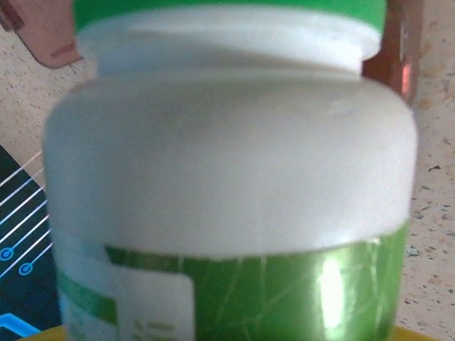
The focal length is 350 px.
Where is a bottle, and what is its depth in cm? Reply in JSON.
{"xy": [229, 168], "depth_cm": 3.9}
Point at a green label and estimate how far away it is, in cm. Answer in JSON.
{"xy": [294, 328], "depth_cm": 4.3}
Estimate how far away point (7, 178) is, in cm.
40.5
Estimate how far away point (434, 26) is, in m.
0.070
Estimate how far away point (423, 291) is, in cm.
13.9
